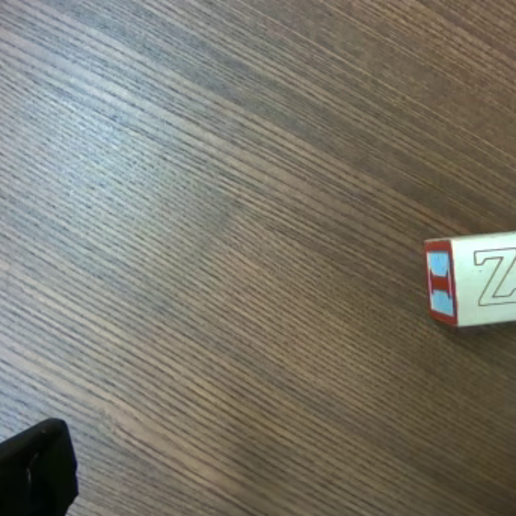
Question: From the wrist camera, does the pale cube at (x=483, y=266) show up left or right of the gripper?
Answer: right

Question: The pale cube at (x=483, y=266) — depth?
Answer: ~6.4 in

